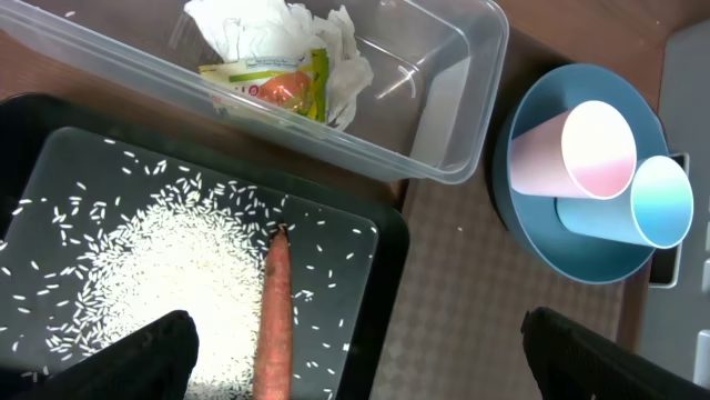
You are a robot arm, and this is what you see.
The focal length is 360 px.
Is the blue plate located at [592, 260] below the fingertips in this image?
No.
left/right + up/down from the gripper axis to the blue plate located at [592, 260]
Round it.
Go 23 centimetres right and 13 centimetres down.
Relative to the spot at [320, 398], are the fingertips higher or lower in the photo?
In the photo, the fingertips appear higher than the spot at [320, 398].
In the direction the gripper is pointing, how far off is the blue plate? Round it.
About 21 centimetres, forward only.
